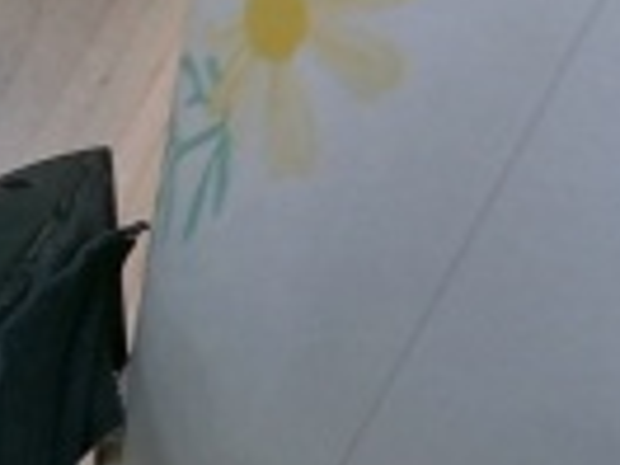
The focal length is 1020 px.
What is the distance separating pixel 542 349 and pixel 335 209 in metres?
0.02

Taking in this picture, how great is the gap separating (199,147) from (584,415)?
0.107 feet

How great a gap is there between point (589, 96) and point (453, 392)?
0.071 feet

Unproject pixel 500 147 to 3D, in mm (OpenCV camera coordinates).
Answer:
(12, -5, 62)

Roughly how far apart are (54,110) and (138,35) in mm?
26

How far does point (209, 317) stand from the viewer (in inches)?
3.00

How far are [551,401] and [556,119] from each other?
1.9cm

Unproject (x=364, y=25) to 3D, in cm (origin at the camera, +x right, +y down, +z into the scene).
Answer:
(0.3, -1.3, 6.3)

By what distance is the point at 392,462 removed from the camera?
70 millimetres

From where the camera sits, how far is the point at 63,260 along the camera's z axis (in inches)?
3.22

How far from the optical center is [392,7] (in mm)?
61

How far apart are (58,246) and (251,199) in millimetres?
19

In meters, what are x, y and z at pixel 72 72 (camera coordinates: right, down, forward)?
(-0.048, -0.033, 0.210)

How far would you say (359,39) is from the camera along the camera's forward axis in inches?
2.49

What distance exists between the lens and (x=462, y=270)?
0.07 meters

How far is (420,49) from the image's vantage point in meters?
0.06

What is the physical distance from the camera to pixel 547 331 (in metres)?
0.07

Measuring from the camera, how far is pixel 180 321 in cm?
7.9
